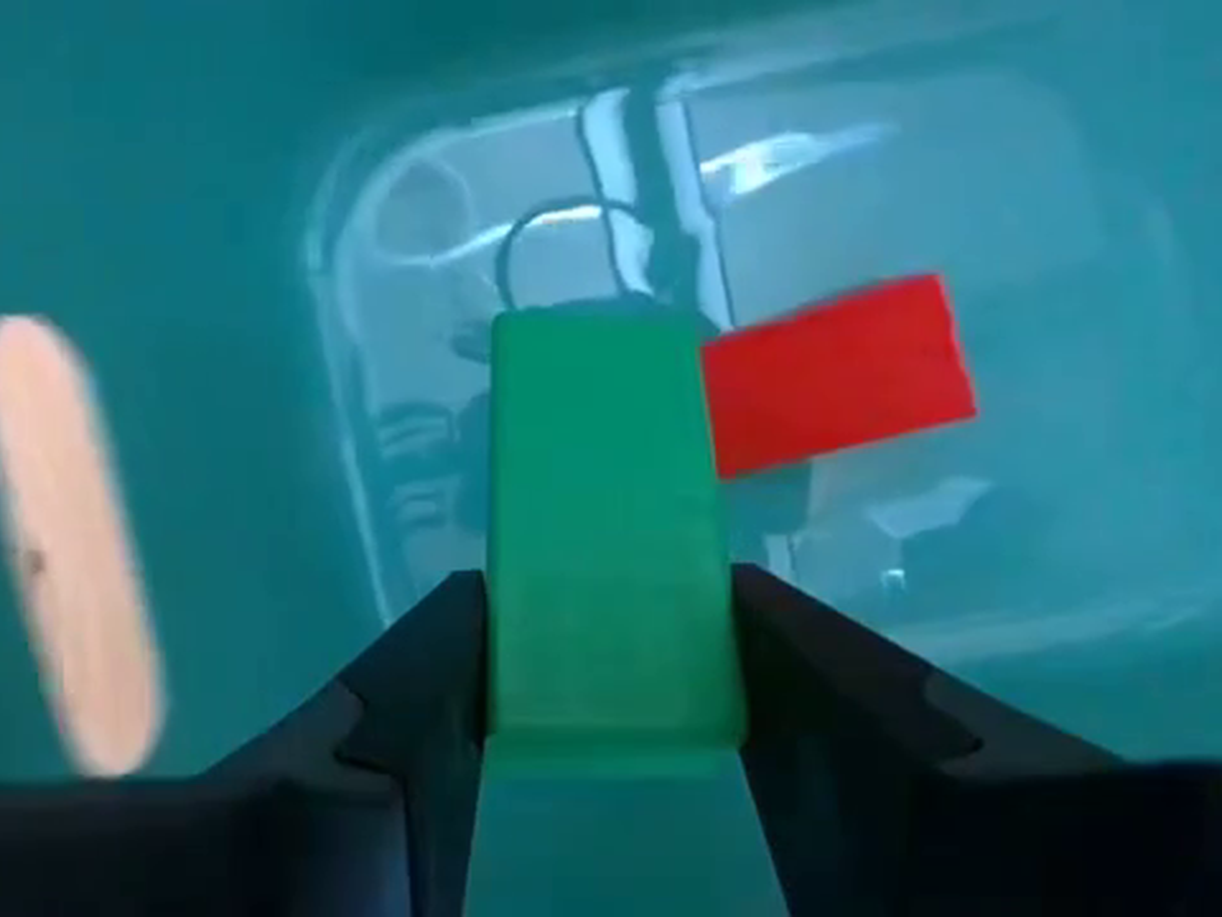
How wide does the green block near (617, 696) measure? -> 2.7 centimetres
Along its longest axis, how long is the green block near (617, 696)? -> 5.7 centimetres
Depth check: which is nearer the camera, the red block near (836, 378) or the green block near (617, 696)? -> the green block
